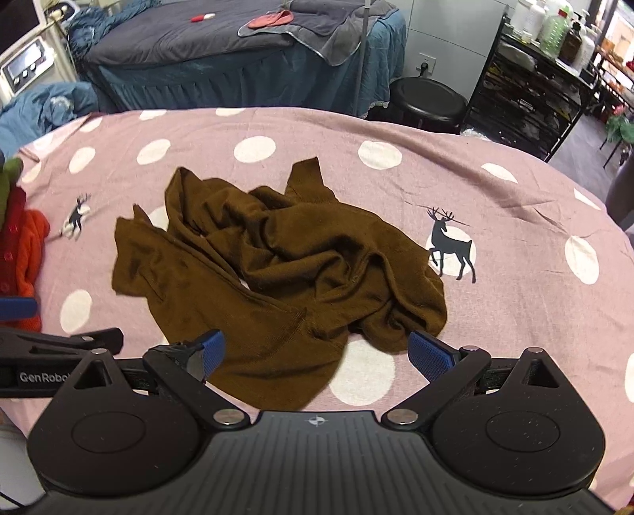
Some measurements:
Range to the spot at pixel (392, 129)? -> Depth: 43.8 centimeters.
Can you tell me whether the spot at pixel (70, 250) or the spot at pixel (418, 389) is closer to the camera? -> The closer one is the spot at pixel (418, 389).
Does the spot at pixel (102, 232) fall at a range of less than 80 centimeters from the camera? Reply YES or NO. -> YES.
Quick sanity check: the spot at pixel (503, 258) more than 60 centimeters out from the camera? Reply YES or NO. -> NO.
